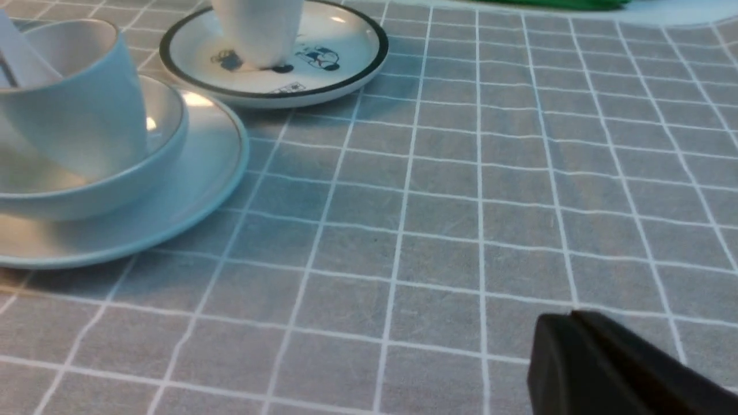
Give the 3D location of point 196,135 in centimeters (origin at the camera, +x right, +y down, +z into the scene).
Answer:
(-12.0, -5.4, 34.7)

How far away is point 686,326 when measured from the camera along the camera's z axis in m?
0.266

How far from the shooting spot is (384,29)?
19.78 inches

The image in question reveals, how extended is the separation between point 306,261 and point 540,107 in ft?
0.772

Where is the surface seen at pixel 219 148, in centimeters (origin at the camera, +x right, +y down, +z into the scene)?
(-10.2, -4.4, 33.7)

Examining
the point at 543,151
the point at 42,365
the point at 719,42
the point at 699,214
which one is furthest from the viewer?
the point at 719,42

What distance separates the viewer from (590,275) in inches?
11.38

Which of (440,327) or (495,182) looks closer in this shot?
(440,327)

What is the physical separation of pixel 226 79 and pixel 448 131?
7.05 inches

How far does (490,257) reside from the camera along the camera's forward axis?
0.296 metres

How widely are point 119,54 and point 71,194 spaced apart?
76mm

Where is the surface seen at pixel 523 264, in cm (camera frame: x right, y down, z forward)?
(8.1, 2.7, 29.3)

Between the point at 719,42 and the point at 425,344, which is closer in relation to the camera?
the point at 425,344

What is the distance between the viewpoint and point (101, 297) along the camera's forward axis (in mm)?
267

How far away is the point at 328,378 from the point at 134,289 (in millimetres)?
115

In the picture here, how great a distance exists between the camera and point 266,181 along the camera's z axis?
33.7cm

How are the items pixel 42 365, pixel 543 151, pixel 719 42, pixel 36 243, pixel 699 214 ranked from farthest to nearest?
1. pixel 719 42
2. pixel 543 151
3. pixel 699 214
4. pixel 36 243
5. pixel 42 365

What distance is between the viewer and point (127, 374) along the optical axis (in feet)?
0.779

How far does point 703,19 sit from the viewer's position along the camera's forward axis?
54.6 cm

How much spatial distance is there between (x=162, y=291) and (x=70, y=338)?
45 mm

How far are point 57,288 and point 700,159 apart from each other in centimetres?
41.0

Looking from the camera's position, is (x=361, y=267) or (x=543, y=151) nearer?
(x=361, y=267)

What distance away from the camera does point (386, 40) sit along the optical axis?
0.445 m
